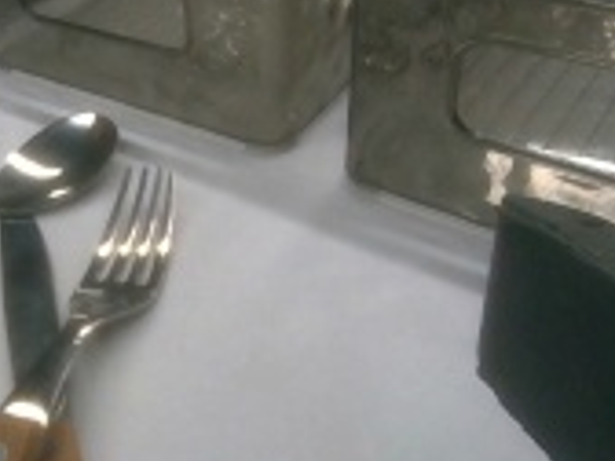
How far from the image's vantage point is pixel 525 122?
28.1 cm

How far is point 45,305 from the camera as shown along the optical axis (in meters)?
0.219

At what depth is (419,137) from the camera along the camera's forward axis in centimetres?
24.4

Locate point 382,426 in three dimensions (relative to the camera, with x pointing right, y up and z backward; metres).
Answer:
(0.017, -0.046, -0.199)

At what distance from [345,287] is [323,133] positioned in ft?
0.253

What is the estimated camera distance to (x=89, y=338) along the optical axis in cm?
21.0

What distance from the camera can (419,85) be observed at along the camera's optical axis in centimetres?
23.3

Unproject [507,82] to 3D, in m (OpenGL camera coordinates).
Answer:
(0.068, 0.052, -0.295)

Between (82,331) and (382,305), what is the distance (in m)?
0.083

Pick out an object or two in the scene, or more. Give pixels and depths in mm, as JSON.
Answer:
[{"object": "fork", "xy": [100, 279], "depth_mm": 229}, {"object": "knife", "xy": [31, 353], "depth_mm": 205}]

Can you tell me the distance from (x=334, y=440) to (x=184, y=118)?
141 mm

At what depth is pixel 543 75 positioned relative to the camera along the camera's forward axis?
286 millimetres

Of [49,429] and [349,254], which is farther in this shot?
[349,254]

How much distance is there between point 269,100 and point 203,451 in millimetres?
125

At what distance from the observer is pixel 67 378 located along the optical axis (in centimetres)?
18.9

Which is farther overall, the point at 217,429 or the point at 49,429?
the point at 217,429

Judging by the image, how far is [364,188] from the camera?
26.9cm

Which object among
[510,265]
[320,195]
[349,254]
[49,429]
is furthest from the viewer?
[320,195]
